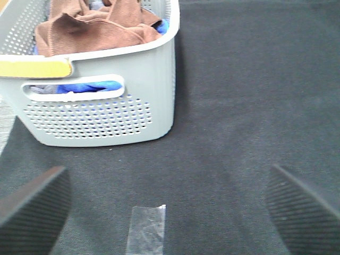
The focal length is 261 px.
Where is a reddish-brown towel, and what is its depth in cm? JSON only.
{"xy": [96, 27], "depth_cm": 45.5}
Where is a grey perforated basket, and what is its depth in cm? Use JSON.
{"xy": [106, 59], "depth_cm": 28.3}
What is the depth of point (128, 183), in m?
0.39
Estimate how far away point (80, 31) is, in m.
0.44
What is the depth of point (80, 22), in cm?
43.2
